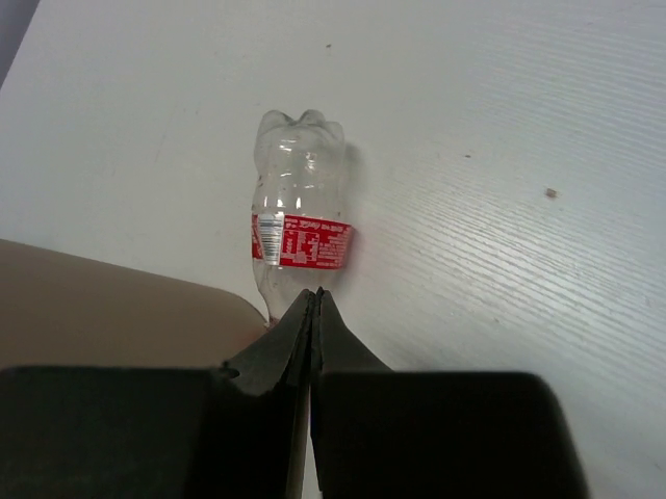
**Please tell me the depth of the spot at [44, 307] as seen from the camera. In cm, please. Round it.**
Roughly 16cm from the viewpoint.

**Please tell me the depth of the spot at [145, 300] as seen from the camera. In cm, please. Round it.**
Roughly 22cm from the viewpoint.

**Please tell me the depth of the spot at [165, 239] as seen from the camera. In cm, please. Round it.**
Roughly 37cm from the viewpoint.

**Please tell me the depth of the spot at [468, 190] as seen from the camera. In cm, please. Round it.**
Roughly 26cm from the viewpoint.

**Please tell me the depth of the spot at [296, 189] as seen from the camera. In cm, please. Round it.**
Roughly 25cm from the viewpoint.

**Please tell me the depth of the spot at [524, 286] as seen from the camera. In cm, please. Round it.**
Roughly 24cm from the viewpoint.

